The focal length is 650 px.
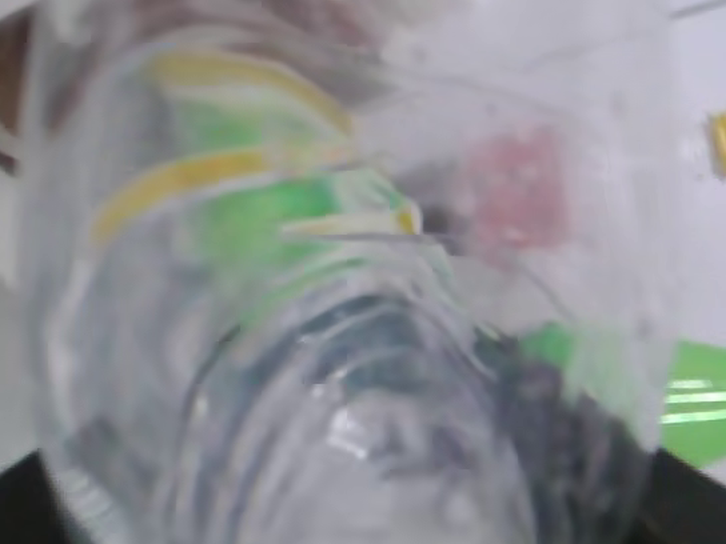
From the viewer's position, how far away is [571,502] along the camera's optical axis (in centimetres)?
8.3

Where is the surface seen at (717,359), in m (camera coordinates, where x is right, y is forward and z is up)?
(0.109, 0.207, -0.027)

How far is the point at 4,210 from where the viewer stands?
0.206 metres

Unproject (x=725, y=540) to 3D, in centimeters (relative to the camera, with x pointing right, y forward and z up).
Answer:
(3.4, 6.3, -2.5)

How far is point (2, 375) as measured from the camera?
0.643 ft

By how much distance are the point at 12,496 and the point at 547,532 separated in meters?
0.068

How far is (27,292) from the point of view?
208 mm

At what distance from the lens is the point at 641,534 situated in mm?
65

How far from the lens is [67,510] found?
71mm

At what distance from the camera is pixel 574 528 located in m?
0.082

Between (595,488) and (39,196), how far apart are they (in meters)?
0.202

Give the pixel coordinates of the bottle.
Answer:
[348, 316]

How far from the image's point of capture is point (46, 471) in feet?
0.257
